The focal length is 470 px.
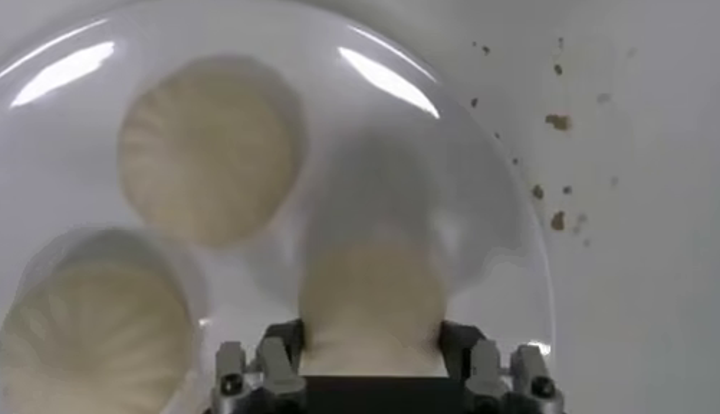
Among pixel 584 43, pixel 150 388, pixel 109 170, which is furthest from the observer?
pixel 584 43

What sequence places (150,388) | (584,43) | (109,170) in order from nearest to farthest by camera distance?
(150,388) < (109,170) < (584,43)

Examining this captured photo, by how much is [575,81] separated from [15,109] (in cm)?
28.3

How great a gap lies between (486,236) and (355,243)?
0.07 metres

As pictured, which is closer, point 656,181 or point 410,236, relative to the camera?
point 410,236

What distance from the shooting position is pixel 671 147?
0.900 ft

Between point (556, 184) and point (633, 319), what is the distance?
9.0 cm

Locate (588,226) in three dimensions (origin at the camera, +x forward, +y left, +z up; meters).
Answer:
(0.267, -0.128, -0.011)

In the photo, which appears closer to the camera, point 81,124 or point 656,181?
point 81,124

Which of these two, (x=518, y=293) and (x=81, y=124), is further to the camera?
(x=518, y=293)

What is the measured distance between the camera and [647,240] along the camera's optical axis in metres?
0.27

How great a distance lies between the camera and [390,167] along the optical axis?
24.2cm

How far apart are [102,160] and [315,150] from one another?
0.10 metres

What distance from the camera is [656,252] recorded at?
272 mm

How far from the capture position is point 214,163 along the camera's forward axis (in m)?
0.21

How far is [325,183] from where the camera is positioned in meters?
0.24

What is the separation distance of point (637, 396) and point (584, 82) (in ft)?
0.59

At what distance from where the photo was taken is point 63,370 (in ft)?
0.63

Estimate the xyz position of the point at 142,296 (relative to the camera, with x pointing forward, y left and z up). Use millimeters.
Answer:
(209, 98, -41)

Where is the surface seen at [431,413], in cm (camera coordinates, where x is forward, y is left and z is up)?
(14.6, -2.2, -6.5)

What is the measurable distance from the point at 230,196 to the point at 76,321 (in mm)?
83

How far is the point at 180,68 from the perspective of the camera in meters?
0.22

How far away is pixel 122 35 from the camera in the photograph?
210 millimetres
